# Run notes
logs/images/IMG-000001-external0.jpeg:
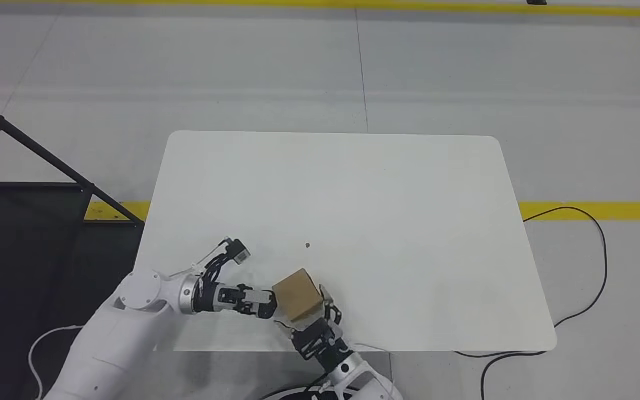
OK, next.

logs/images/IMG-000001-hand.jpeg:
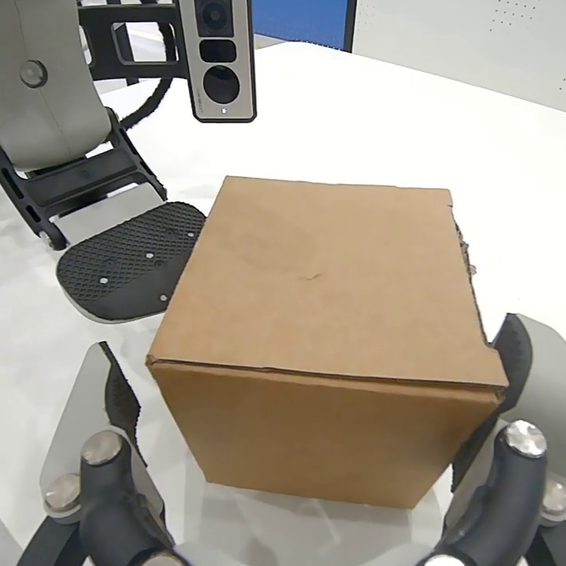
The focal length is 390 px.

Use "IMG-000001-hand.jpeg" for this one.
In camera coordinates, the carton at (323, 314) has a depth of 9.7 centimetres.
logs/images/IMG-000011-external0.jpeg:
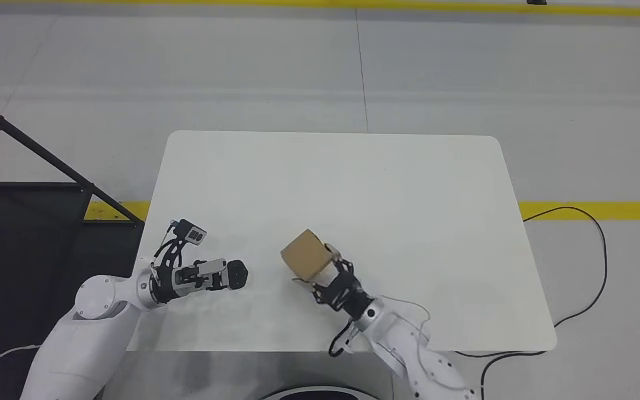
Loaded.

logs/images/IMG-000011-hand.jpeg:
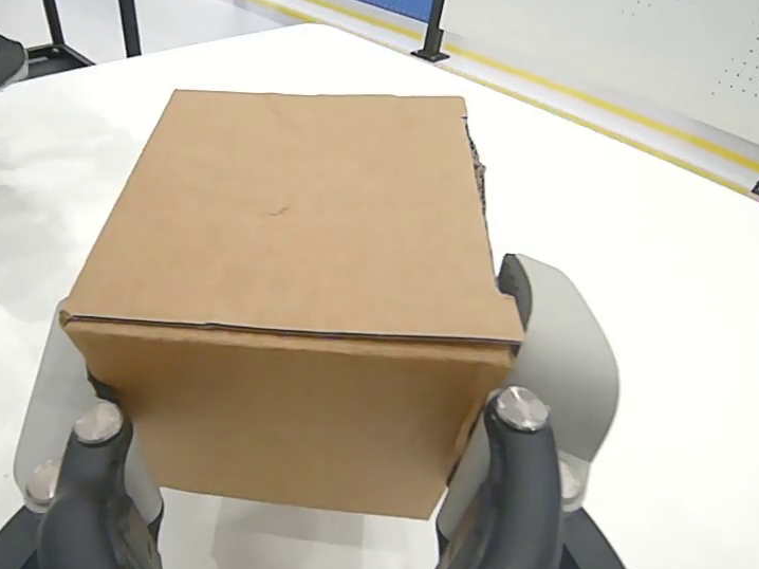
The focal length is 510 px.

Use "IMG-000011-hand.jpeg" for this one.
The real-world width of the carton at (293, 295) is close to 8.0 centimetres.
